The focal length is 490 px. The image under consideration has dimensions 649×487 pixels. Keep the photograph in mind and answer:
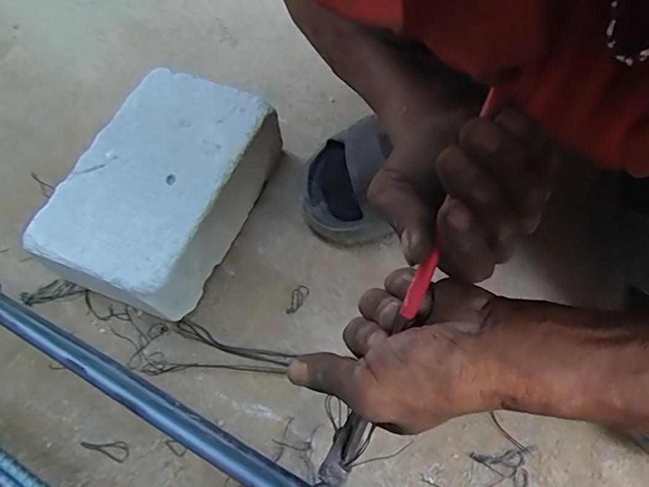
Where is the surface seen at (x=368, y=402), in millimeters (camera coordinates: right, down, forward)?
(19, 67, 206)

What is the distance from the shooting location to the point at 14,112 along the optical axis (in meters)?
0.544

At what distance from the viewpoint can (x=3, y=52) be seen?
1.930 ft

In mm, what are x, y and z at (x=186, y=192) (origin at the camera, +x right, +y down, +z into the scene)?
(-109, -40, 398)

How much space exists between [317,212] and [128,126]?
0.176 m

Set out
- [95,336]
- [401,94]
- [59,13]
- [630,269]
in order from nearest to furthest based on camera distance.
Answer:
[401,94] < [630,269] < [95,336] < [59,13]

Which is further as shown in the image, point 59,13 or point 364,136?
point 59,13

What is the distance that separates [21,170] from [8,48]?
0.183 m

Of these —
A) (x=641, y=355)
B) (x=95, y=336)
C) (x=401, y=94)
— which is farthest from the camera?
(x=95, y=336)

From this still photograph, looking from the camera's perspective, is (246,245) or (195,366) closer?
(195,366)

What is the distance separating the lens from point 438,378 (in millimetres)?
199

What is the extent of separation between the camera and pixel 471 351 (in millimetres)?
200

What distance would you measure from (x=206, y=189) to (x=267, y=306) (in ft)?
0.367

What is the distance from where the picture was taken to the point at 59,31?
603mm

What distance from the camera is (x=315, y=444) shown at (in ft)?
1.227

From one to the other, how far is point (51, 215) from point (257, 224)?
0.165m

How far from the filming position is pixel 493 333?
0.667ft

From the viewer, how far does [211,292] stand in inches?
17.21

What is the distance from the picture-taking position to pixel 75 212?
1.291 feet

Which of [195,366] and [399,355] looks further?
[195,366]

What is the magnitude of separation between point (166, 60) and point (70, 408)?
380 millimetres

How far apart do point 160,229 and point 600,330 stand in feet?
1.011

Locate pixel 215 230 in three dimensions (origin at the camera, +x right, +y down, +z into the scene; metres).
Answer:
(-0.091, -0.011, 0.419)
